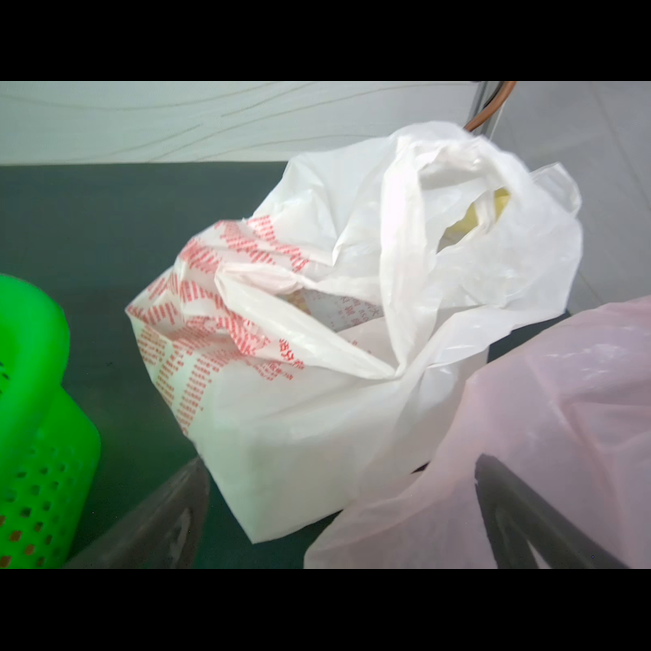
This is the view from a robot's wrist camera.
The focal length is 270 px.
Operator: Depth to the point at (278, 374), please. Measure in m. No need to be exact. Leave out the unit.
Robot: 0.15
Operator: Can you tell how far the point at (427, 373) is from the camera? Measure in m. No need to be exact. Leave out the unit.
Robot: 0.16
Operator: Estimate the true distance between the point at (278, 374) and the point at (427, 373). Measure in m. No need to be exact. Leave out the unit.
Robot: 0.09
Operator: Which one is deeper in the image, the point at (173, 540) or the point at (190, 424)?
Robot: point at (190, 424)
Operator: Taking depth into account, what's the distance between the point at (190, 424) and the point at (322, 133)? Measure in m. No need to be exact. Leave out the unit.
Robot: 0.44
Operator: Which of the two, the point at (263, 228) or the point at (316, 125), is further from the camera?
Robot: point at (316, 125)
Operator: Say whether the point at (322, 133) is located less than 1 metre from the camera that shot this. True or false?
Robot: True.
